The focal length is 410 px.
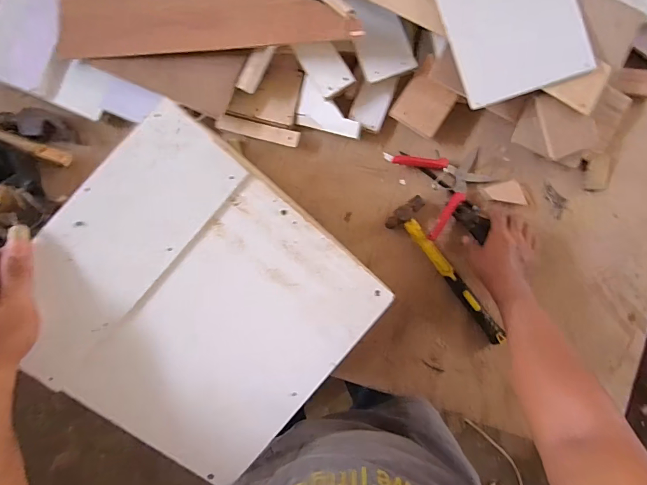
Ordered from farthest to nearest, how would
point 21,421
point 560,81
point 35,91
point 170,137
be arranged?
1. point 21,421
2. point 35,91
3. point 560,81
4. point 170,137

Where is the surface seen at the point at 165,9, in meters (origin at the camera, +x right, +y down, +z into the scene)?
(-0.257, -0.383, 0.699)

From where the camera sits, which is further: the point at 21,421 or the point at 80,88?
the point at 21,421

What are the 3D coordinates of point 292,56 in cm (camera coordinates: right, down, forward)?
(-5.0, -31.1, 69.3)

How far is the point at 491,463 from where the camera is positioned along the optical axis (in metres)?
1.356

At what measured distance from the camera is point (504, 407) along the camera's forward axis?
0.682 m

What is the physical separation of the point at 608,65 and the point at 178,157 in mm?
669

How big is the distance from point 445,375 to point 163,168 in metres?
0.560

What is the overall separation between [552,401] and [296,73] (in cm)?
60.8

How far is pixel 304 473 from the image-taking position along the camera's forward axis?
408mm

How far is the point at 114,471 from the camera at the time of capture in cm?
165.0

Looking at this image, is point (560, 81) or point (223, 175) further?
point (560, 81)

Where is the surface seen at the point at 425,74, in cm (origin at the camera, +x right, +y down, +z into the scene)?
(17.0, -27.9, 67.4)

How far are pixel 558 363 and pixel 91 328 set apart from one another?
19.38 inches

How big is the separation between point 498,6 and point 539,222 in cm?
36.6

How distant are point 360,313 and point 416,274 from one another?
29.0 centimetres

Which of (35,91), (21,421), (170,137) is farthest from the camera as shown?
(21,421)

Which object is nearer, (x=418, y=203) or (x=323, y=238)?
(x=323, y=238)

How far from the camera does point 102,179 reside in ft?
1.343

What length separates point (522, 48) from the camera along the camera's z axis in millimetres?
669

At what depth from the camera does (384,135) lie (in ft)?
2.364

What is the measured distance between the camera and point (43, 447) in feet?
4.952

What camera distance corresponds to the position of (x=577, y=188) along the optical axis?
69.2 centimetres
